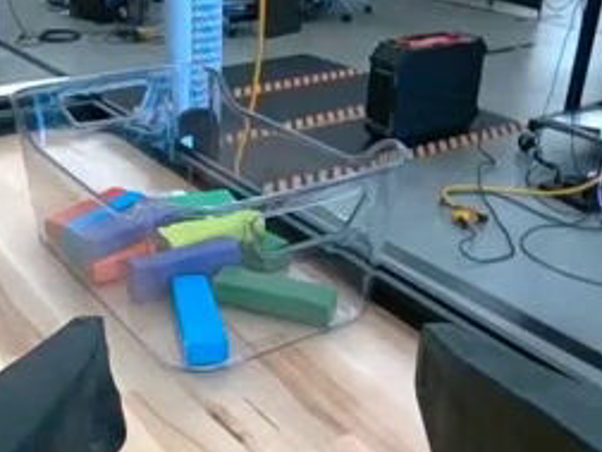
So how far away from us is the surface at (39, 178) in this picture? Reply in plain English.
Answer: It's about 0.57 m away.
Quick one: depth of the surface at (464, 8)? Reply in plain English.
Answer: Estimated at 5.51 m.
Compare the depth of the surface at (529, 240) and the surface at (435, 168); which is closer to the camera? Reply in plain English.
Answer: The surface at (529, 240), by the look of it.
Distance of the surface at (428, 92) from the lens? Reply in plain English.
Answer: It's about 3.49 m away.
